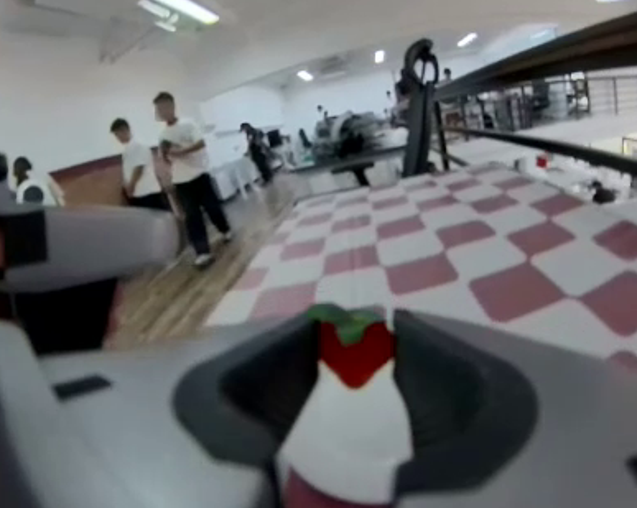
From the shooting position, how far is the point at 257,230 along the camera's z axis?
3.314m

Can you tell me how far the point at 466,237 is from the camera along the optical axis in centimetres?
32.0

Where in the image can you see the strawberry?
(356, 352)

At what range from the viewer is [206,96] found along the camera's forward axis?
4.285 m

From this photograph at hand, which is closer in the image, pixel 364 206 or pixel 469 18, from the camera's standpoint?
pixel 364 206

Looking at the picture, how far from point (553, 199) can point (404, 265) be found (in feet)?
0.970

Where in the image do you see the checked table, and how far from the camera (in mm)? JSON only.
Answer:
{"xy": [545, 273], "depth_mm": 210}

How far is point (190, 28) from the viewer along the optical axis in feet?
9.687

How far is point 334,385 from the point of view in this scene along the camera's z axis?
0.710 ft

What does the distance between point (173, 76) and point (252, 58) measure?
1.636 metres

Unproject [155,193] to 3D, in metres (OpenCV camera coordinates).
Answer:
(-1.883, -0.610, 2.575)

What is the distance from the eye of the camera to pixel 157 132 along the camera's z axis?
142.90 inches

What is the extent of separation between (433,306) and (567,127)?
18.629ft

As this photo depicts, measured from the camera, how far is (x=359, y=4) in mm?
2770

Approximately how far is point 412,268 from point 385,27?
15.398ft

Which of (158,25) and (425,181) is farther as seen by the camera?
(158,25)

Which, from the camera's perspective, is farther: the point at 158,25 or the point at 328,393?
the point at 158,25

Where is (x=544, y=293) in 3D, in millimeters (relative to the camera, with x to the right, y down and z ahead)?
(221, 52, 195)

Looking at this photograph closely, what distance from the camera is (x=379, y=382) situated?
204 millimetres
